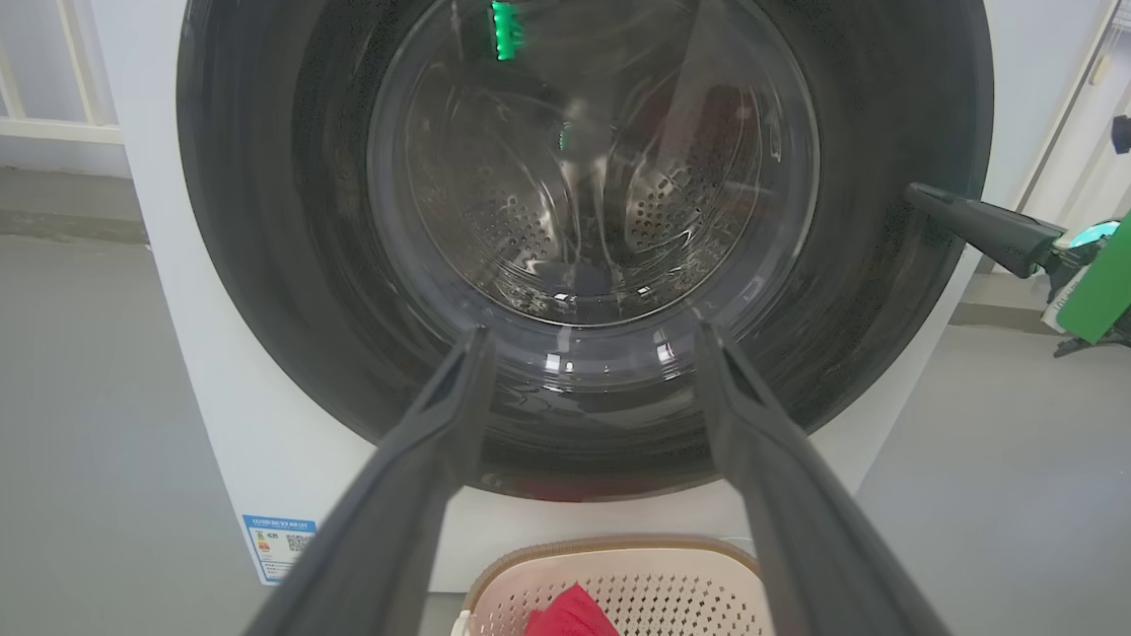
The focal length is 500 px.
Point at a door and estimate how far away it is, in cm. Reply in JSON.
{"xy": [269, 210], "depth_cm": 29.5}
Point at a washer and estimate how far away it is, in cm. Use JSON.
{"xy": [244, 407], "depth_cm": 40.0}
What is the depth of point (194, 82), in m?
0.254
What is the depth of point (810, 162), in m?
0.324
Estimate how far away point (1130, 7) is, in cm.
115.8
